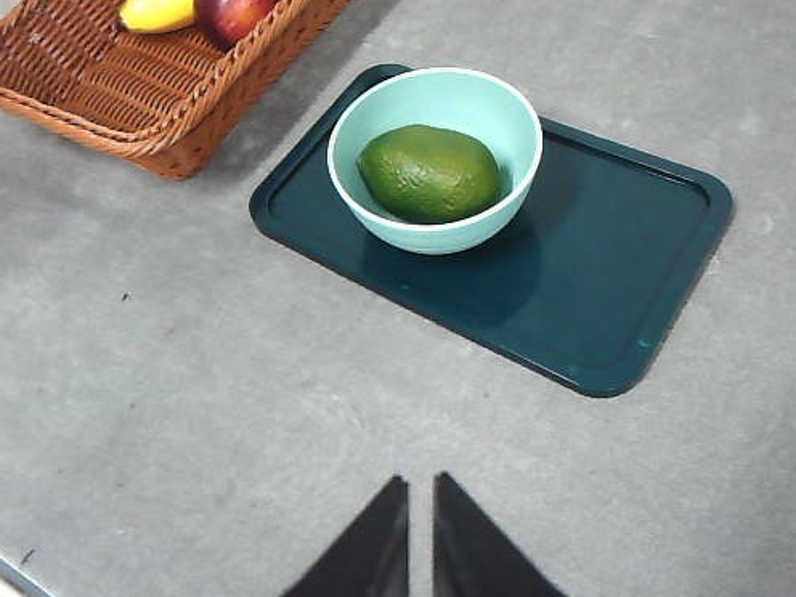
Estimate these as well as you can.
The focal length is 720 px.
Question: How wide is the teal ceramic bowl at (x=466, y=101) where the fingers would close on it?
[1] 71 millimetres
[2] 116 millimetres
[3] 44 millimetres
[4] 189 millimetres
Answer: 2

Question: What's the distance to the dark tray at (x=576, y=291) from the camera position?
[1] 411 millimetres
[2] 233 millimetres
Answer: 1

